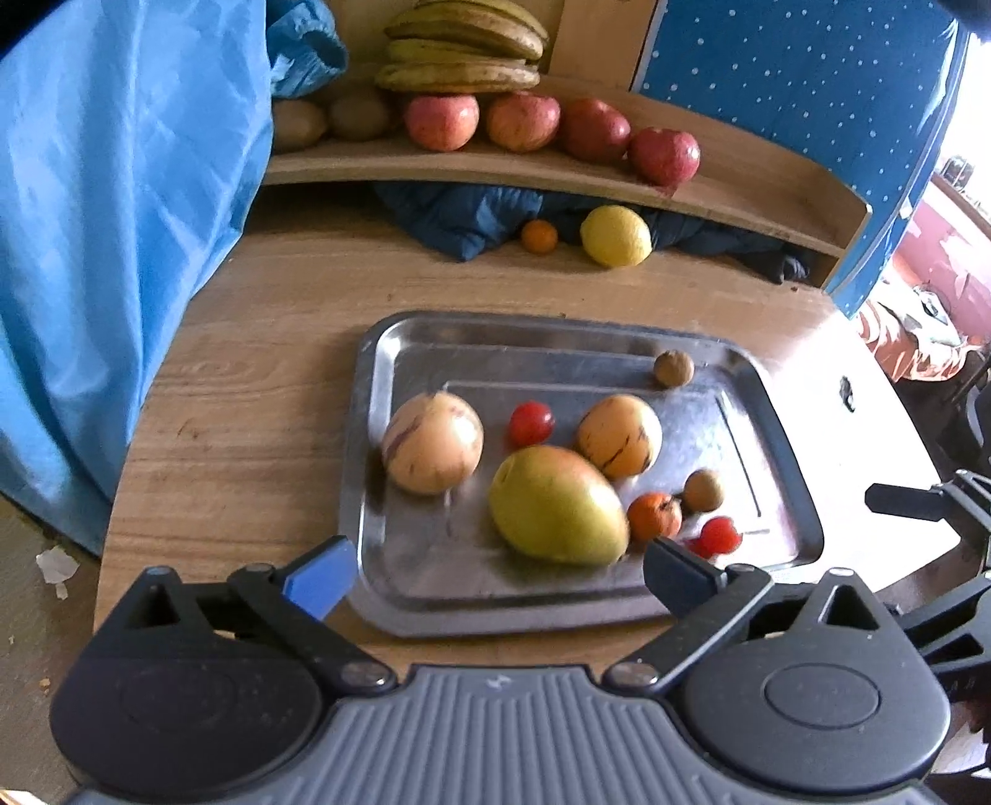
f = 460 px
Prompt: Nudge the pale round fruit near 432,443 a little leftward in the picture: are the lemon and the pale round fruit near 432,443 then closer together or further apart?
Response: Further apart.

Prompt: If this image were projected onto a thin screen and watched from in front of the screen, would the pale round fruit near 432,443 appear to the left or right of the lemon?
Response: Left.

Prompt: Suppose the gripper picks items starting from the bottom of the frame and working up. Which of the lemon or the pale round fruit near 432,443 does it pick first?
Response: The pale round fruit.

